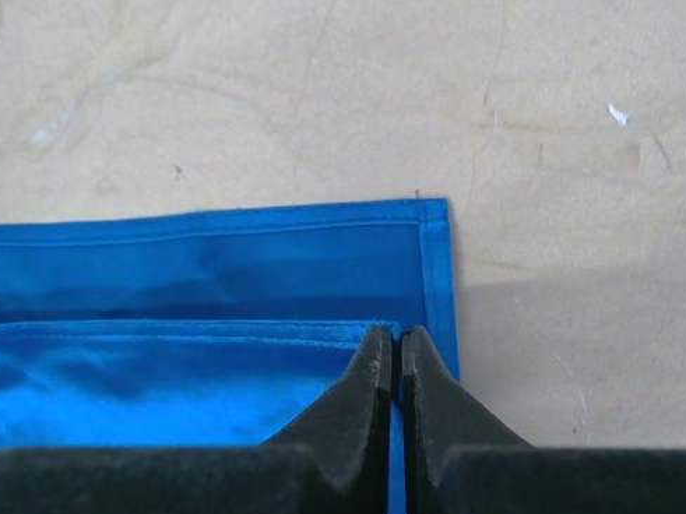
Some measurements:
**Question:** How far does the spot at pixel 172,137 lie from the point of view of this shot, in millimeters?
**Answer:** 217 mm.

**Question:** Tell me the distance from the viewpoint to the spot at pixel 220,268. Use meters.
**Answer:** 0.210 m.

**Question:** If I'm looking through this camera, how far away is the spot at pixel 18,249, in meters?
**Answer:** 0.229 m.

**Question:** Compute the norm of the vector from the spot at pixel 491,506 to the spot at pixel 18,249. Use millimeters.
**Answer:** 234 mm.

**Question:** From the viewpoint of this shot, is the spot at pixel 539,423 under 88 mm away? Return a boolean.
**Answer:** False

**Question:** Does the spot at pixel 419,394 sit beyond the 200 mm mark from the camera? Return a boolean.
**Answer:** False

